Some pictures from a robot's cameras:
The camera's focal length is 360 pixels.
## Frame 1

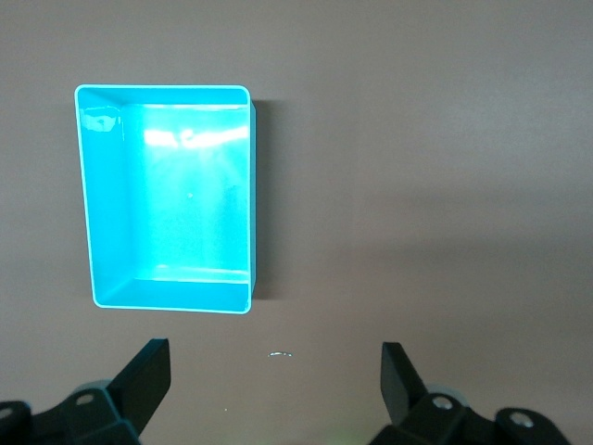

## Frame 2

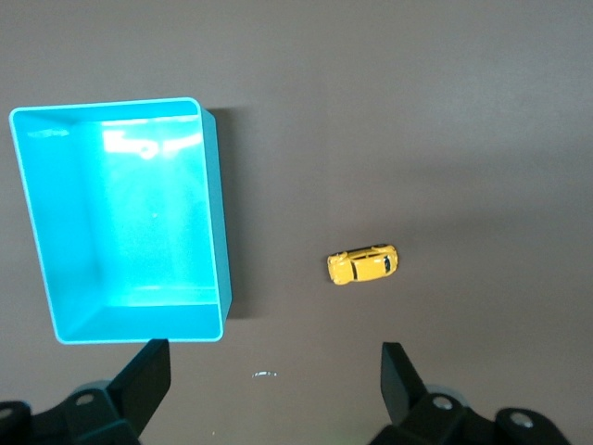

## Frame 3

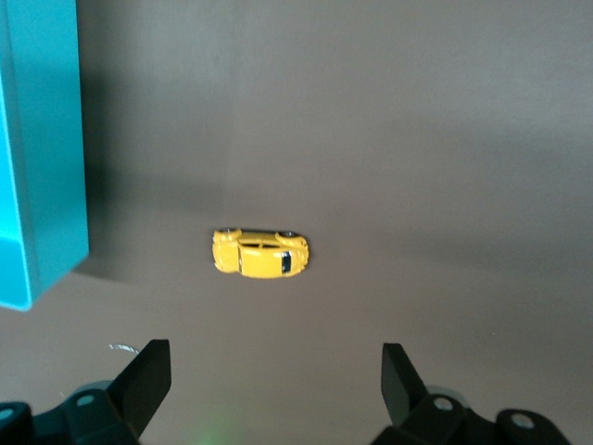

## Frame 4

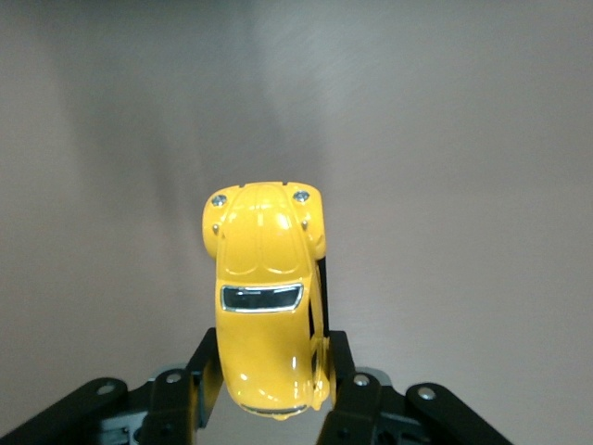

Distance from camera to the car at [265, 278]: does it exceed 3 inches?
Yes

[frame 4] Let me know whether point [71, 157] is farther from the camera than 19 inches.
No

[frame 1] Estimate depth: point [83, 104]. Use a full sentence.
Point [83, 104] sits 19.4 inches from the camera.

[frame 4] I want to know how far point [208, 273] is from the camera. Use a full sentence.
Point [208, 273] is at a depth of 8.6 inches.

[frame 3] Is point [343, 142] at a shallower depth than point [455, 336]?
Yes

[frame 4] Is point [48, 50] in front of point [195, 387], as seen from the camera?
No

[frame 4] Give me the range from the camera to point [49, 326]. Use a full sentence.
The distance between the lens and point [49, 326] is 8.6 inches.

